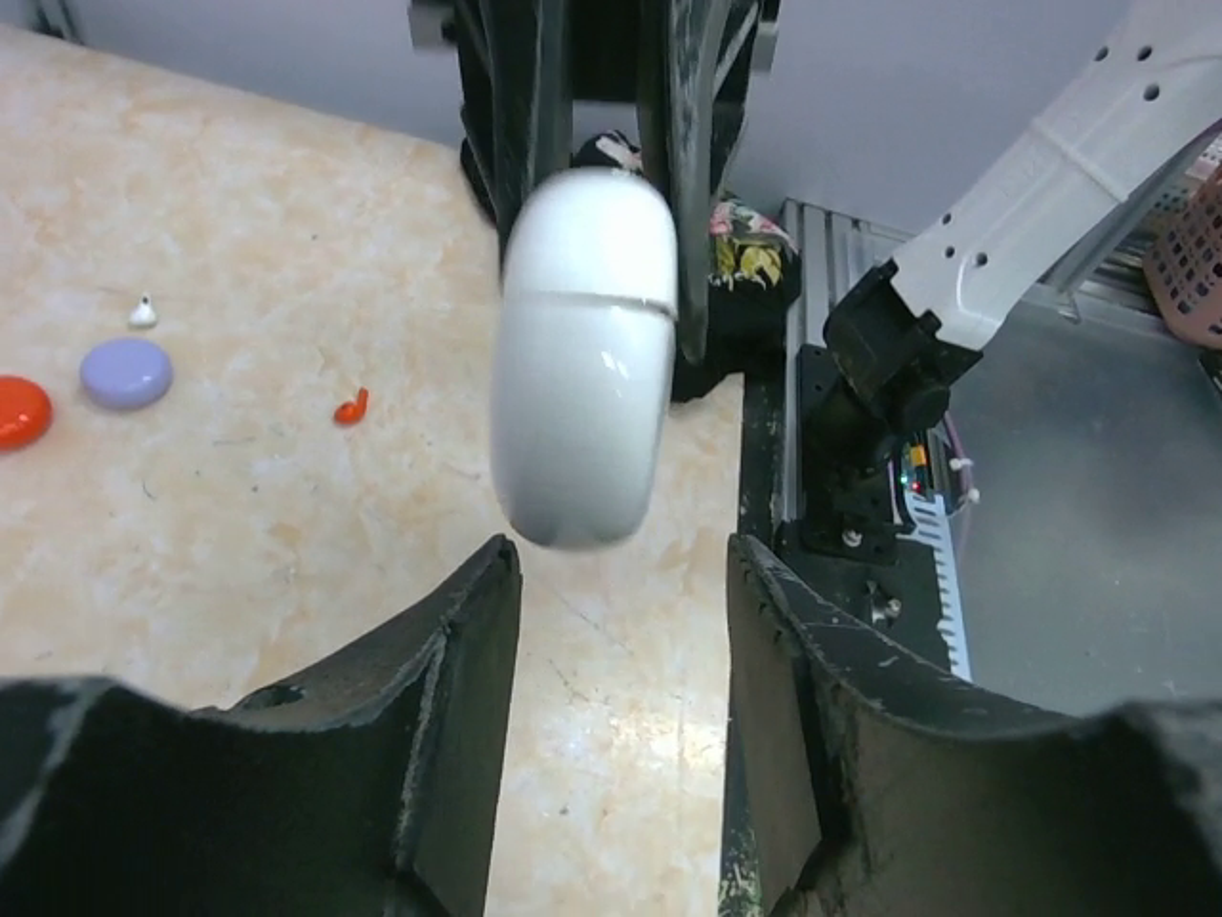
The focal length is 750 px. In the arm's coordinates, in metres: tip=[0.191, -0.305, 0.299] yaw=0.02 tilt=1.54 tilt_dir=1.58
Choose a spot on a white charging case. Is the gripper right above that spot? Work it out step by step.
White charging case: pixel (583, 358)
Where the gripper would land: (541, 846)
Offset right in the picture ≈ -0.015 m (as if seen from straight overhead; perspective puts the point's pixel right of the landing spot)
Offset up in the picture ≈ -0.022 m (as if seen from straight overhead; perspective puts the point's pixel above the landing spot)
Picture right, in the arm's axes = (cos(yaw), sin(yaw)) = (cos(0.02), sin(0.02)) = (1.000, 0.020)
Picture up, in the arm's axes = (-sin(yaw), cos(yaw)) = (-0.020, 1.000)
Move = offset right × picture right + offset up × picture up = -0.015 × (1.000, 0.020) + (-0.022) × (-0.020, 1.000) = (-0.015, -0.022) m
New position = tip + move = (0.191, -0.305) + (-0.015, -0.022) = (0.176, -0.327) m
Distance to move = √((-0.015)² + (-0.022)²) = 0.027 m
Lined up (within 0.02 m)? 0.027 ≥ 0.02, so no
